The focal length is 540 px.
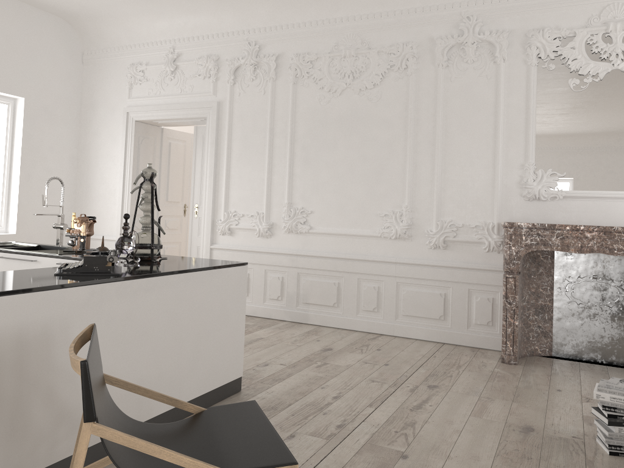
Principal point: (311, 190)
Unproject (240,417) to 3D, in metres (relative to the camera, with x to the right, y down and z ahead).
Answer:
(-0.29, 0.93, 2.20)

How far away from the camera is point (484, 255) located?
5286 mm

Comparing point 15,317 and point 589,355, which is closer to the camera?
point 15,317

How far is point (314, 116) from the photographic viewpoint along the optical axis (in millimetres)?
6176

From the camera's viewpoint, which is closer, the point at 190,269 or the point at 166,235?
the point at 190,269

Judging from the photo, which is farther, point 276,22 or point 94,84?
point 94,84

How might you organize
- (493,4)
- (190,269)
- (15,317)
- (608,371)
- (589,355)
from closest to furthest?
1. (15,317)
2. (190,269)
3. (608,371)
4. (589,355)
5. (493,4)

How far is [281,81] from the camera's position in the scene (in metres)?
6.39

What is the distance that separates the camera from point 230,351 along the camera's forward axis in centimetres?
359

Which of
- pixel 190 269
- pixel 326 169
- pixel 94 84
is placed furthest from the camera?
pixel 94 84

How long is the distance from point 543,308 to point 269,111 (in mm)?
3630

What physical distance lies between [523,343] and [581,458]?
7.12ft

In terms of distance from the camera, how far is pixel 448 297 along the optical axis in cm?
541

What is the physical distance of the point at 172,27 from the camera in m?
7.06

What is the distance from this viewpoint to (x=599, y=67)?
4.93 metres

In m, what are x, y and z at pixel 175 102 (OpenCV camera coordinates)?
(-1.80, -1.16, 7.07)

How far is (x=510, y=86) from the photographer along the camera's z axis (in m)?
5.27

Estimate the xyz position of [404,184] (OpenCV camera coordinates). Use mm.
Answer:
(978, -69, 5670)

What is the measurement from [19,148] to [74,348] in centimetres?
602

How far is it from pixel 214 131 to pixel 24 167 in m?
2.59

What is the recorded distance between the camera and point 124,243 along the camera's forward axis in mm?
3308

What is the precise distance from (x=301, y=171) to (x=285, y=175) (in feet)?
0.69

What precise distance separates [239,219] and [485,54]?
333 centimetres
